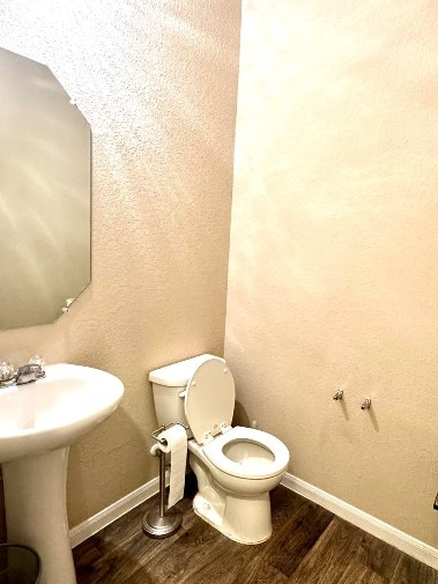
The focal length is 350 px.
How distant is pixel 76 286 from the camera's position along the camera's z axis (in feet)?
4.73

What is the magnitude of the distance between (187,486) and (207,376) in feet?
2.20

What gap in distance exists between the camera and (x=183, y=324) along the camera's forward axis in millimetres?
1881

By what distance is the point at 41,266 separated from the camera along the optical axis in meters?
1.36

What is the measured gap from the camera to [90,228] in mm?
1463

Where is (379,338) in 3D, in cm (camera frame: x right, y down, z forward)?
(73, 21, 153)

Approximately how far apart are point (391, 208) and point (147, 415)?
150cm

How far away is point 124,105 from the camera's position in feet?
4.92

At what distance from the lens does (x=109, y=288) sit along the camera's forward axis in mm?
1548

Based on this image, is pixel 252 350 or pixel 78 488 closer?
pixel 78 488

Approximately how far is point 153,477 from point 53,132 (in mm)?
1644

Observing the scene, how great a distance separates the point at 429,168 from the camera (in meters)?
1.35

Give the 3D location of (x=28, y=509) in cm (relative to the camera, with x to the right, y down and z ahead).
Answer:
(-61, 71, 119)

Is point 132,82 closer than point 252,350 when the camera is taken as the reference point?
Yes

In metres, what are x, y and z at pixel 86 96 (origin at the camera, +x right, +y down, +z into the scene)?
(-0.48, -0.72, 1.39)

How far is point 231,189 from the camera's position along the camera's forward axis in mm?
2010

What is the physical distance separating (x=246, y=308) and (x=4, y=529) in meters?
1.40

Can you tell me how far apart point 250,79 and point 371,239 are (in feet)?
3.53

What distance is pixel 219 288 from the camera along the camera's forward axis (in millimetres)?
2044

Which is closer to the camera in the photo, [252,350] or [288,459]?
[288,459]

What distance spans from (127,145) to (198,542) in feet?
5.80
